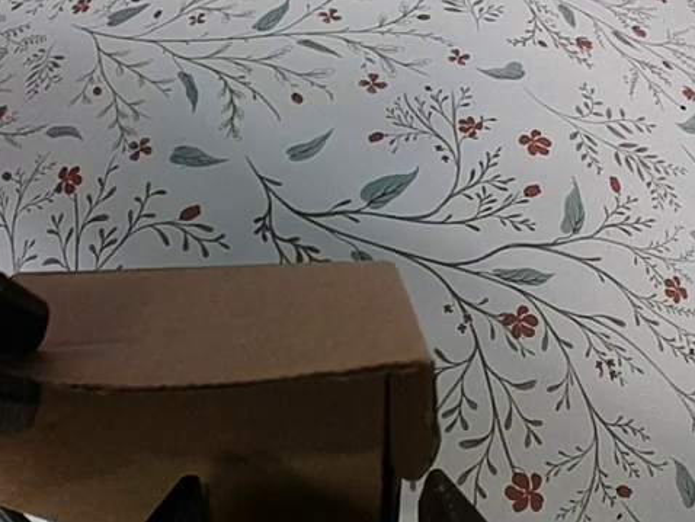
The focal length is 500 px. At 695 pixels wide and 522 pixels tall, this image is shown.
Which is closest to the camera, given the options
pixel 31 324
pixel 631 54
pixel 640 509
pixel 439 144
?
pixel 31 324

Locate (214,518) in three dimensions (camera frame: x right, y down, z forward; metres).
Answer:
(-0.027, 0.055, 0.094)

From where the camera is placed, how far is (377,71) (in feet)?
0.860

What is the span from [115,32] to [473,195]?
0.255 metres

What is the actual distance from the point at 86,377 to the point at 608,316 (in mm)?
215

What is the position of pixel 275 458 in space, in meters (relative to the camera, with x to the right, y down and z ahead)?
(-0.014, 0.040, 0.095)

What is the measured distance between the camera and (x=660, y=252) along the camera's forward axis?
219 millimetres

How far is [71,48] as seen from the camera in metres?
0.285

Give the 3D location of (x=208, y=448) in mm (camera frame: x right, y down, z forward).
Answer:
(-28, 39, 96)

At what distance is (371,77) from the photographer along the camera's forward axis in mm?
260

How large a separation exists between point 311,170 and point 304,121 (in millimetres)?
31

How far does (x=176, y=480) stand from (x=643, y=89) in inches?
12.21

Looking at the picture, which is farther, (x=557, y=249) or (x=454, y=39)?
(x=454, y=39)

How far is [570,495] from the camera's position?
183mm

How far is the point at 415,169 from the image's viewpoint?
239 mm

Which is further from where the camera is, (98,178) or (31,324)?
(98,178)

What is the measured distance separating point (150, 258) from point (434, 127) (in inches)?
6.18

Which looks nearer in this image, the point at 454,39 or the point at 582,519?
the point at 582,519

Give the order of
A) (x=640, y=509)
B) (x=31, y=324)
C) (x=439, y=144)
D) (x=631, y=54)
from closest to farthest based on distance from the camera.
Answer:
(x=31, y=324) < (x=640, y=509) < (x=439, y=144) < (x=631, y=54)

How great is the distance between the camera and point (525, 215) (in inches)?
8.99

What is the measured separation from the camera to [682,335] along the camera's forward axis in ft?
0.670

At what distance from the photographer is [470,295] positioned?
21.6 cm

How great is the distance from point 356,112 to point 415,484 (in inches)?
7.16
